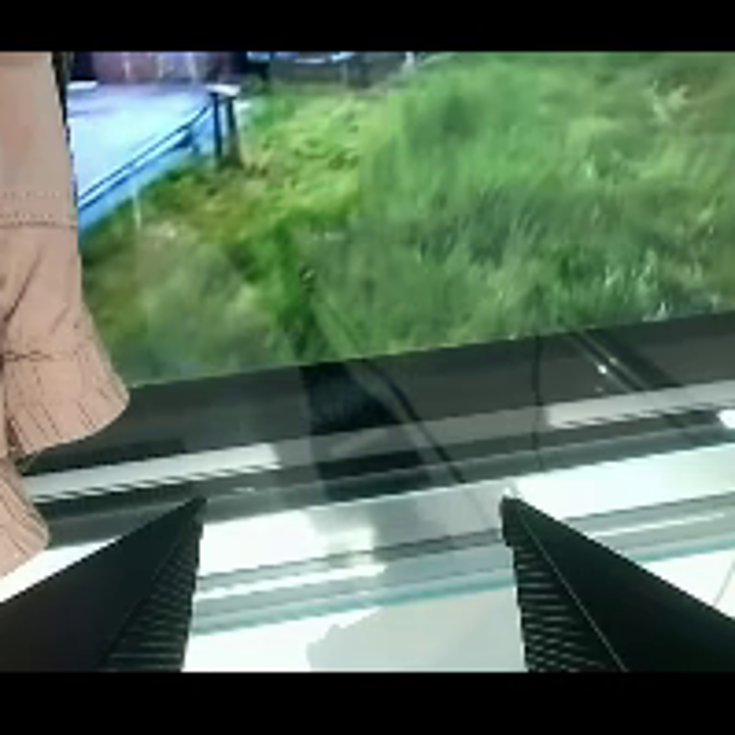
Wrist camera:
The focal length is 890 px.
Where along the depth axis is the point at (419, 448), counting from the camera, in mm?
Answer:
around 386 millimetres
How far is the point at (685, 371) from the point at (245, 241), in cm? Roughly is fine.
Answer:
around 20 centimetres
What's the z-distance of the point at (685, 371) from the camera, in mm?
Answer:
around 389 millimetres
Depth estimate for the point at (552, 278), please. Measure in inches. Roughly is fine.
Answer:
around 14 inches
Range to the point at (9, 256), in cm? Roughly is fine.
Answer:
around 27 centimetres
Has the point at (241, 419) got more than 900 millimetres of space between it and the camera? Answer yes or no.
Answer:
no
